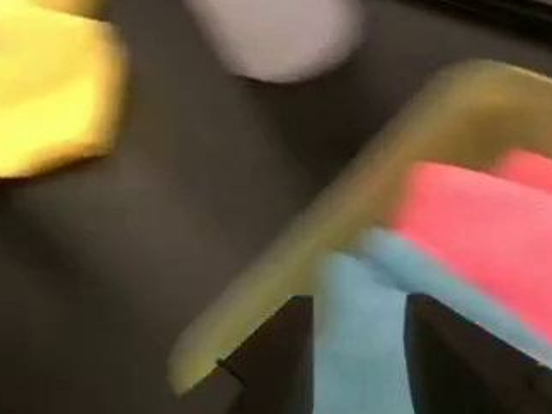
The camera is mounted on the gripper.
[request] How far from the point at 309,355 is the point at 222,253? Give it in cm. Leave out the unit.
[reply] 24
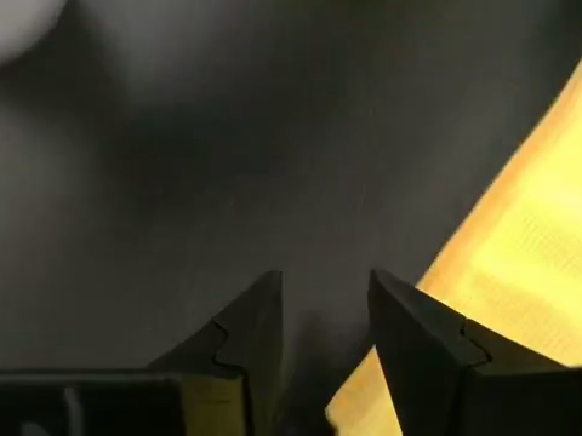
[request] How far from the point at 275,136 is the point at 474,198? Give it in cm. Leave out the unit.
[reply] 9
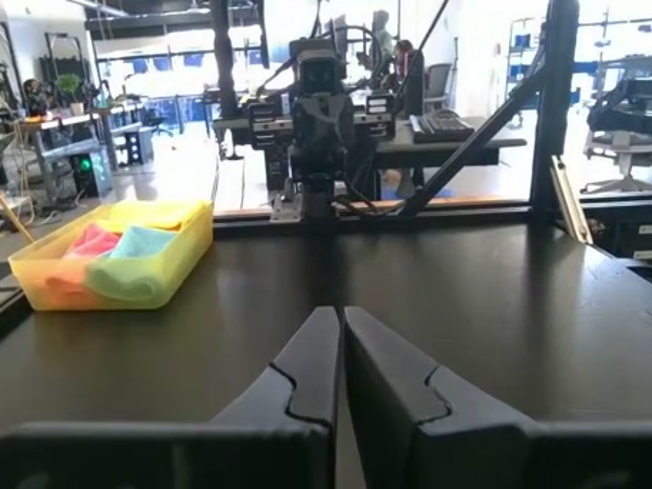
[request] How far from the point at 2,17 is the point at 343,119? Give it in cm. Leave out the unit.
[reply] 478
